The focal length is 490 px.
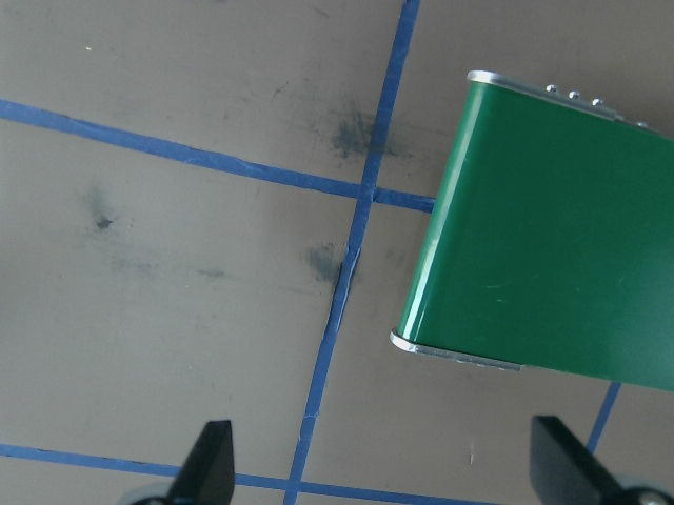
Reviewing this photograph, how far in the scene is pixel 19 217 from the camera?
31.5 centimetres

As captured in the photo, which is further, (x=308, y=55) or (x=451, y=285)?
(x=308, y=55)

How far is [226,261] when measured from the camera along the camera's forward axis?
1.111ft

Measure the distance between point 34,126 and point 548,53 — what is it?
1.106 ft

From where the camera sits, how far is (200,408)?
36.5 centimetres

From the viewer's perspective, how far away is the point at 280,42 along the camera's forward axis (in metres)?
0.307

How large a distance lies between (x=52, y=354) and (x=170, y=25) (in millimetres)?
236

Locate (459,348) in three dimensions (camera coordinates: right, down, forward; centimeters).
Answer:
(7.0, 6.0, 29.4)

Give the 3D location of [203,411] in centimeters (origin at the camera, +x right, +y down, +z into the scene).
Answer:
(-10.5, 12.2, 36.6)

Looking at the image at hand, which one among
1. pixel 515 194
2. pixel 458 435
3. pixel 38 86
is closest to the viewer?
pixel 515 194

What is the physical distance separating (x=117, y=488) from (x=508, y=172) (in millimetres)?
365

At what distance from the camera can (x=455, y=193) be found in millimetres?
274

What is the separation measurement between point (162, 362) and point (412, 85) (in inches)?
10.28

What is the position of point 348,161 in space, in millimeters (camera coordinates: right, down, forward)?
(3, -60, 331)

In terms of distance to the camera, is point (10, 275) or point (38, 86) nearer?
point (38, 86)

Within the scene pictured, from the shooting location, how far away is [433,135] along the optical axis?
1.093 ft

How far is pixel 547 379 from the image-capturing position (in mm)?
394

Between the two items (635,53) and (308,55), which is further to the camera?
(635,53)

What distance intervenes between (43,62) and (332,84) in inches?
6.94

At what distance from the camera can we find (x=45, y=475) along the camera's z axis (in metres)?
0.363

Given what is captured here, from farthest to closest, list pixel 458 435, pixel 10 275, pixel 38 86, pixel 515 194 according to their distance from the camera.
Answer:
pixel 458 435 → pixel 10 275 → pixel 38 86 → pixel 515 194

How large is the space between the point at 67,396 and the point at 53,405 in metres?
0.013

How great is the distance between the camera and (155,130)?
312mm
